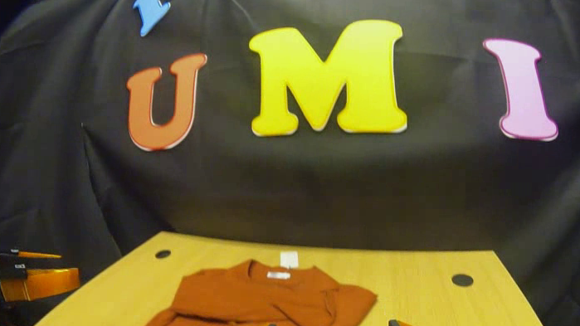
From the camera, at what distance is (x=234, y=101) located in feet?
2.166

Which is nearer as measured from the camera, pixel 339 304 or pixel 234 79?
pixel 339 304

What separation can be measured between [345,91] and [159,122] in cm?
56.0

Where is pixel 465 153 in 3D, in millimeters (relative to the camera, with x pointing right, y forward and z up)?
(381, 498, 41)

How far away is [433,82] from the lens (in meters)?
0.499

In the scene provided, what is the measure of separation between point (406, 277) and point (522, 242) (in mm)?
376

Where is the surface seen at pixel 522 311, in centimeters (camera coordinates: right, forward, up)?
(46.1, 29.4, -31.9)

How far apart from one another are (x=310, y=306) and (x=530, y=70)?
2.620 feet

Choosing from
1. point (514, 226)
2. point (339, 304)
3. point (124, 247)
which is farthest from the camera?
point (124, 247)

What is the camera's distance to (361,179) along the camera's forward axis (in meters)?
0.588

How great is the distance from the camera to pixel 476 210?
1.739 ft

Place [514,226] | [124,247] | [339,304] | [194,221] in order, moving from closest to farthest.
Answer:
[339,304] < [514,226] < [194,221] < [124,247]

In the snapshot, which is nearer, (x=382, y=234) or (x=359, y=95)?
(x=359, y=95)

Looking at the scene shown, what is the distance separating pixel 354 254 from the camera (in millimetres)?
656

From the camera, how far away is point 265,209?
701mm

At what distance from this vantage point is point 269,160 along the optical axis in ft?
2.112

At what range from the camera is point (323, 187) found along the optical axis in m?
0.622

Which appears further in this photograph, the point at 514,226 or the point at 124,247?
the point at 124,247

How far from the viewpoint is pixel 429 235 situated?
596 millimetres

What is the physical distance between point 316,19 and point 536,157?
657mm

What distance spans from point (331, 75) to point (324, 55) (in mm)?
61

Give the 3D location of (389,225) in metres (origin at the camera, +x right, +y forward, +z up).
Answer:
(0.250, 0.616, -0.174)

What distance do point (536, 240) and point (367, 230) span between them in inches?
20.06
